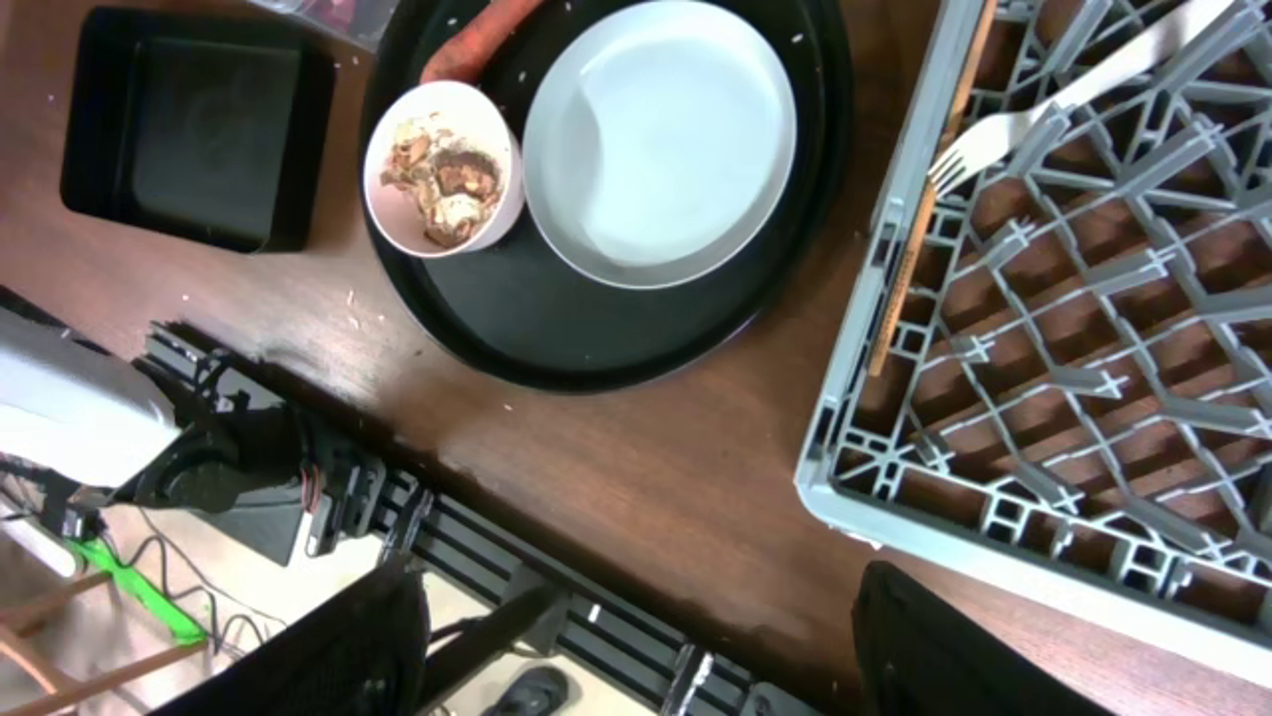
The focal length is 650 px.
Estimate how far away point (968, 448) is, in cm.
36.6
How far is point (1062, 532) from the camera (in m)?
0.341
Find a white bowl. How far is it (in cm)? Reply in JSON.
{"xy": [452, 106], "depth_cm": 44.3}
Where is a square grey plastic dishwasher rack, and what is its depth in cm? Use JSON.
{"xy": [1044, 456], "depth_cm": 35.6}
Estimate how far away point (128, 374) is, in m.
0.373
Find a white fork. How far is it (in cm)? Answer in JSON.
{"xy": [982, 146], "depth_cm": 33.8}
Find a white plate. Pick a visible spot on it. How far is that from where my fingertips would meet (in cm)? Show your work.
Where the fingertips would meet: pixel (628, 594), depth ≈ 9.5 cm
White plate: pixel (660, 126), depth ≈ 43.3 cm
Ahead = object depth - fingertip depth = 43.3 - 9.5 = 33.8 cm
Right of the fingertips ≈ 2.1 cm
Down from the fingertips ≈ -19.0 cm
Distance = √(ahead² + right² + down²) = √(33.8² + 2.1² + (-19.0)²) = 38.8 cm
